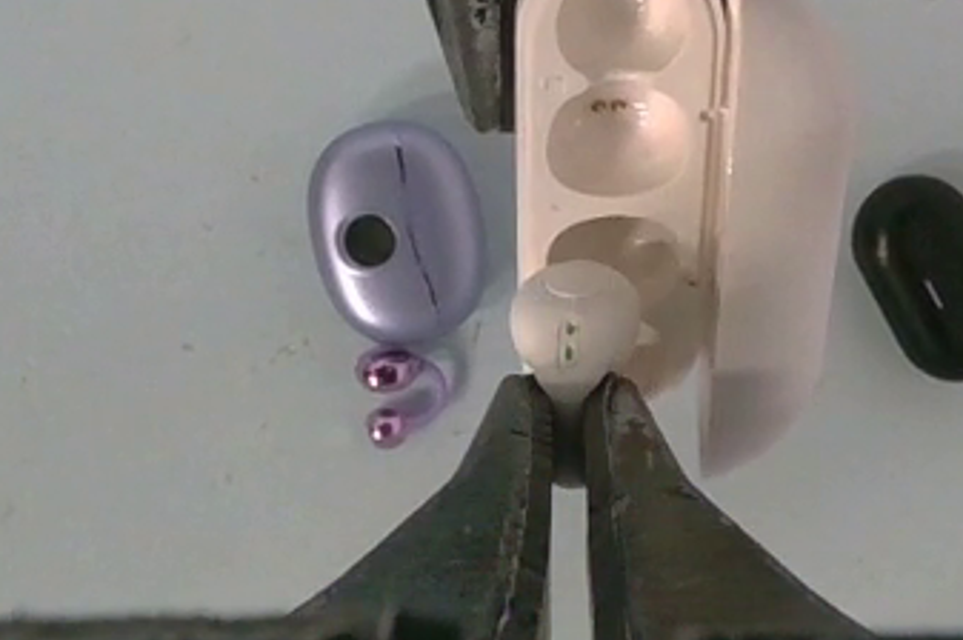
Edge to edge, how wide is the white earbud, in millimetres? 16 mm
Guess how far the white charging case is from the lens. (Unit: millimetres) 142 mm
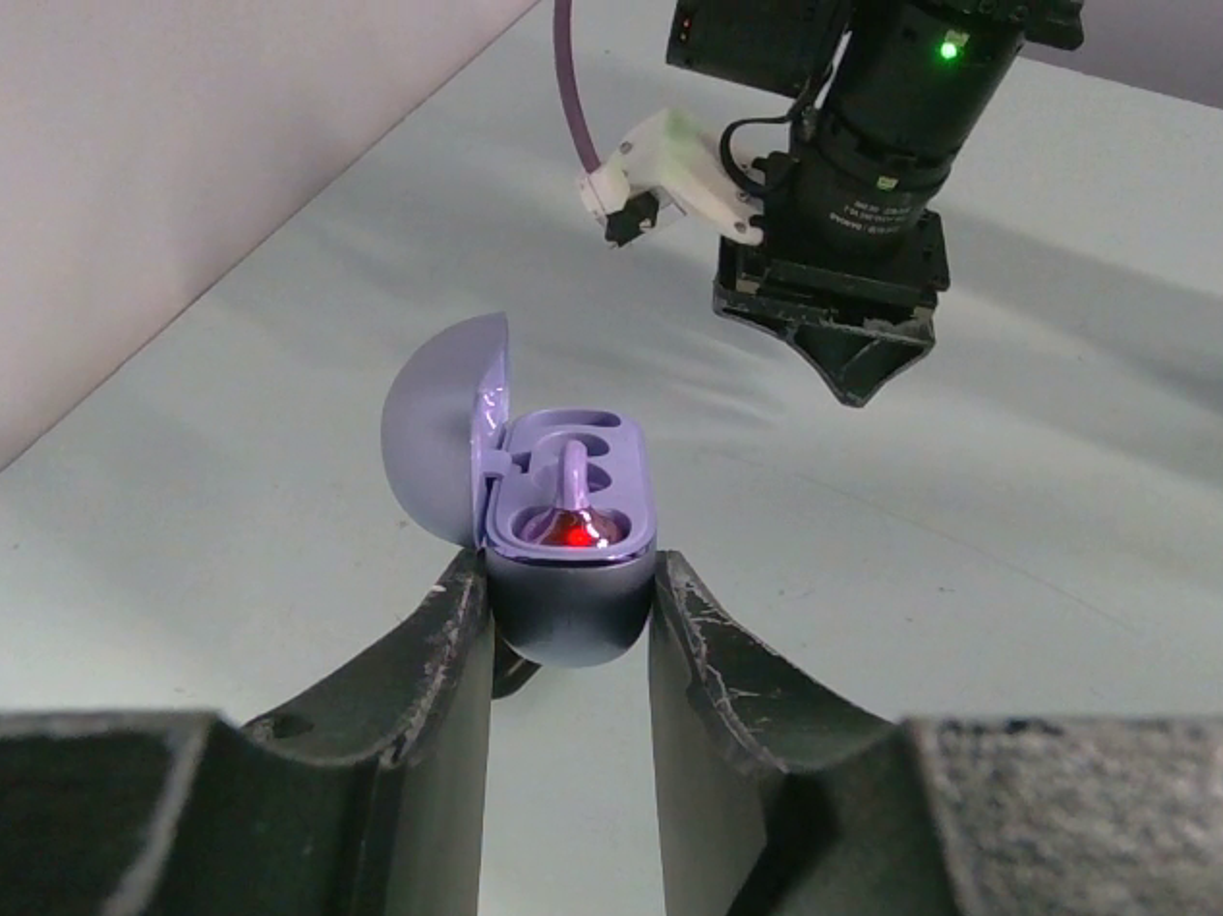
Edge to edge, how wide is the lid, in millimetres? 18 mm
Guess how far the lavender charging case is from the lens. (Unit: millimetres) 124 mm
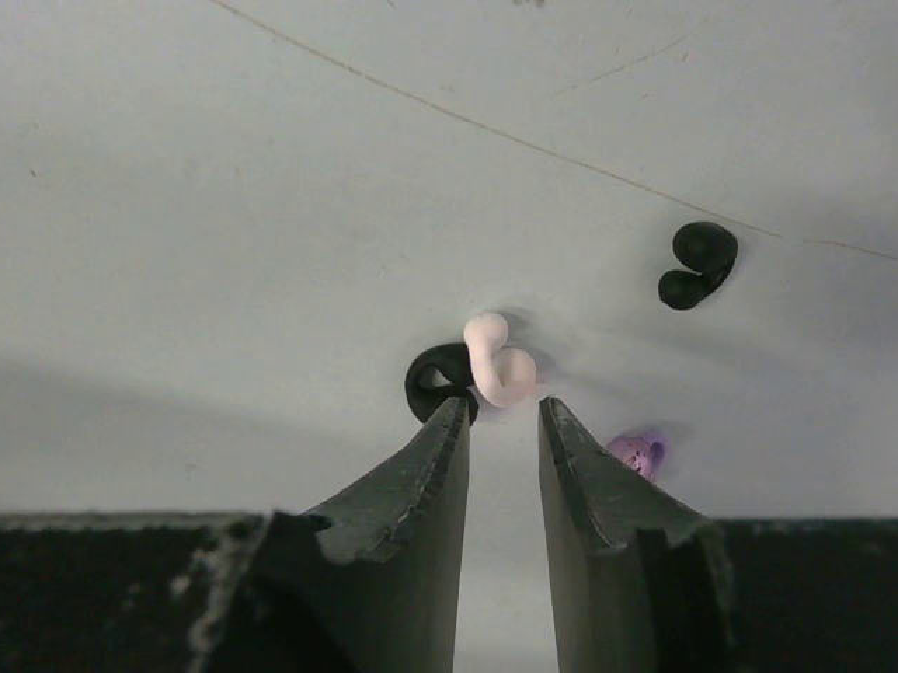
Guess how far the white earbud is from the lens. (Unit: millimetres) 172 mm
